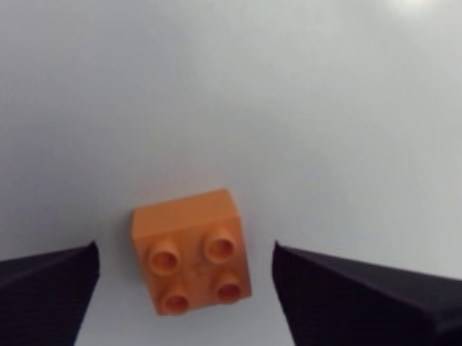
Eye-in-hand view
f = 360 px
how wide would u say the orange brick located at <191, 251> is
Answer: 0.031 metres
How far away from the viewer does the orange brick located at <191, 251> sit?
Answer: 0.102 metres
